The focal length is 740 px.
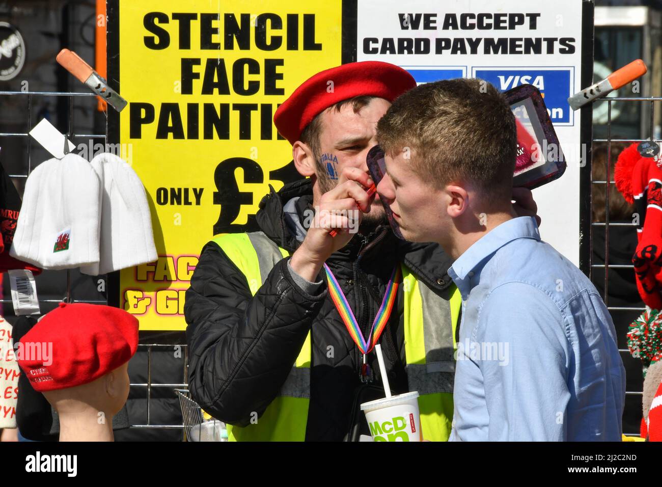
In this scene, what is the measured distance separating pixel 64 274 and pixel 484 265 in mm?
3964

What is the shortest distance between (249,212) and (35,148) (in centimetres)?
291

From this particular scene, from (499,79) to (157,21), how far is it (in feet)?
4.90

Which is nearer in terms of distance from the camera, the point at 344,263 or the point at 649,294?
the point at 344,263

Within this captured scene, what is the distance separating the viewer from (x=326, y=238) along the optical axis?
1.96 meters

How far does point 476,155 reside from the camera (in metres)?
1.64

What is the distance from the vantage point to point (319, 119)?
98.7 inches

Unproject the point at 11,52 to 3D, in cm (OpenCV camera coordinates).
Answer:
(-238, -142, 552)

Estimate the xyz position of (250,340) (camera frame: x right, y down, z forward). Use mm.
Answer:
(-218, 262, 2016)

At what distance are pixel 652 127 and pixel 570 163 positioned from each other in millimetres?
504

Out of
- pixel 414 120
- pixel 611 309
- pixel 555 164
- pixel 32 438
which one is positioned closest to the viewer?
pixel 414 120

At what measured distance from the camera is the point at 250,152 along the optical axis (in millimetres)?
3246

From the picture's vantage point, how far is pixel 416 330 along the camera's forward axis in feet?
7.55

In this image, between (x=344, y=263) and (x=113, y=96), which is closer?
(x=344, y=263)

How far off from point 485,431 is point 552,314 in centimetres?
28

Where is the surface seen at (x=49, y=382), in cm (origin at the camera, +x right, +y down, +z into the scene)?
(-82, 40, 215)

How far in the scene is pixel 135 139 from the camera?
322 centimetres

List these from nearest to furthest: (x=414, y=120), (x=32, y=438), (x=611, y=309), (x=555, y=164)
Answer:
(x=414, y=120), (x=555, y=164), (x=32, y=438), (x=611, y=309)

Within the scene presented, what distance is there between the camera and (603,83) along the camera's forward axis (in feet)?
10.2

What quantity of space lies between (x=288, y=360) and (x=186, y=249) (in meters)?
1.37

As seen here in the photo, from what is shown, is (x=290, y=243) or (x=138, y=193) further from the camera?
(x=138, y=193)

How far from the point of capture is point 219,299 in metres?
2.31

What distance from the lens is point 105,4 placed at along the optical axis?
321 centimetres
